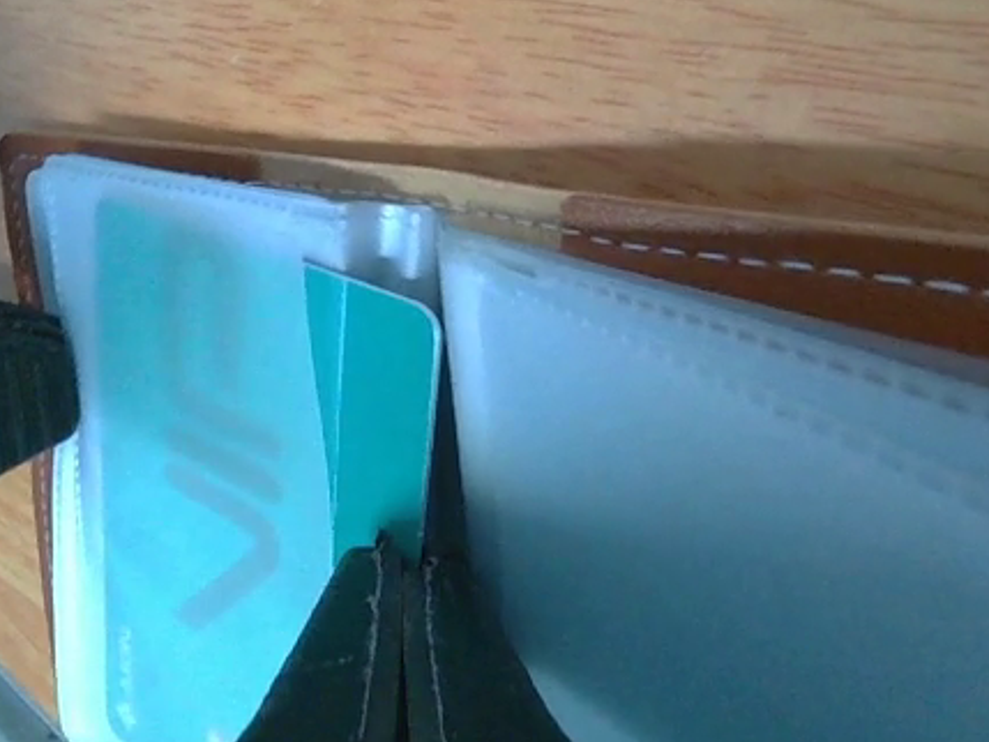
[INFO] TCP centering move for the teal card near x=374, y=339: left by 0.1 inches and up by 1.1 inches
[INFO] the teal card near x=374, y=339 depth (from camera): 3.4 inches
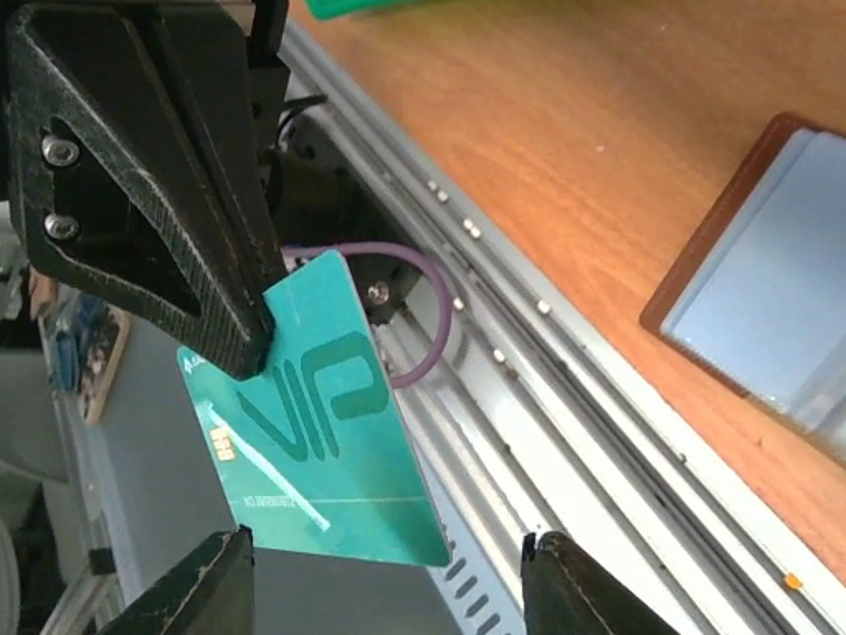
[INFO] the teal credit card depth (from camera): 4.9 inches
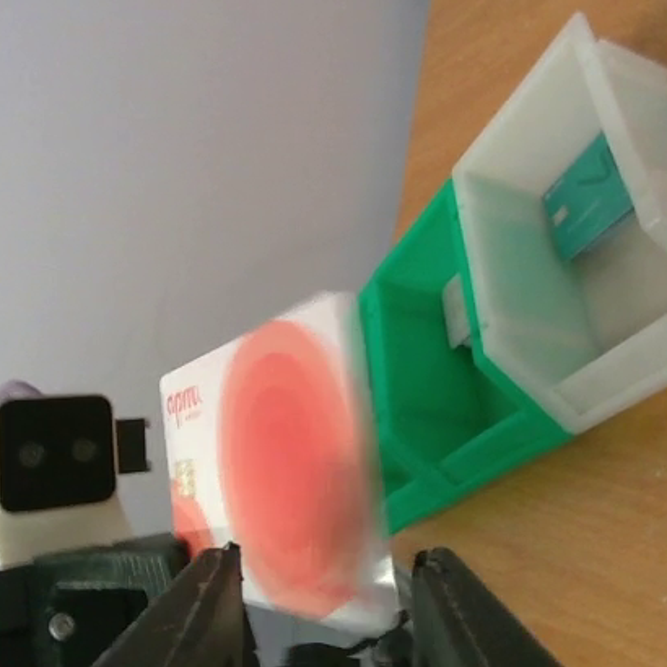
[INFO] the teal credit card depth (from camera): 14.9 inches
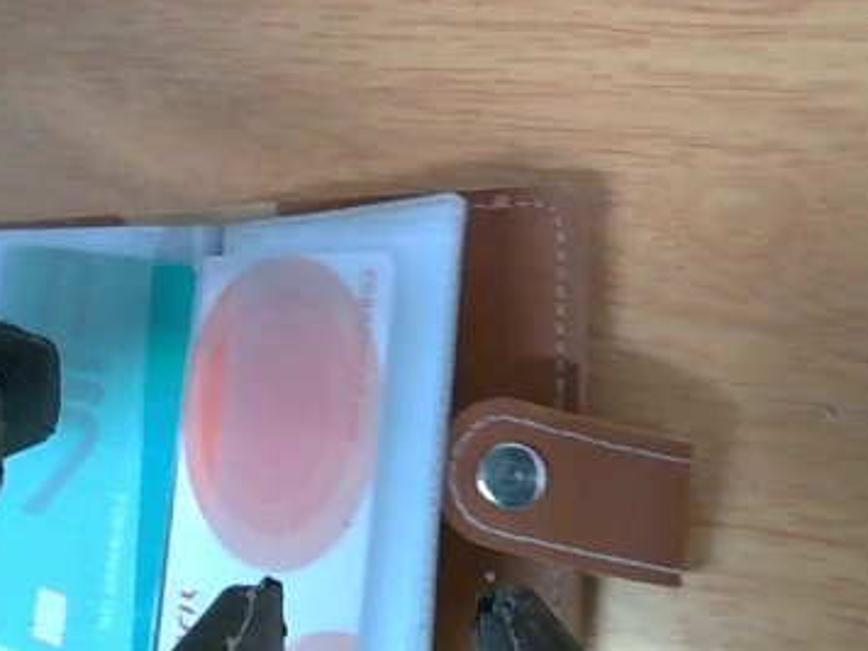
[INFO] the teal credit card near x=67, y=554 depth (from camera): 7.6 inches
